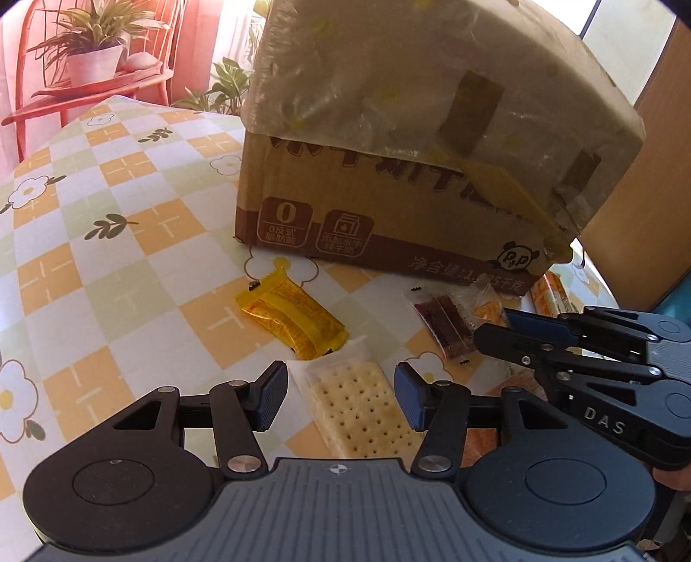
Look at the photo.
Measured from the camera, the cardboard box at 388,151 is 6.9 in away.
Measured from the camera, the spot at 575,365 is 4.5 in away.
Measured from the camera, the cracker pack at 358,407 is 6.6 in away.
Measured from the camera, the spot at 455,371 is 8.8 in away.
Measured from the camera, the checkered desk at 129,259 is 8.0 in away.
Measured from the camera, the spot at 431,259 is 10.0 in away.
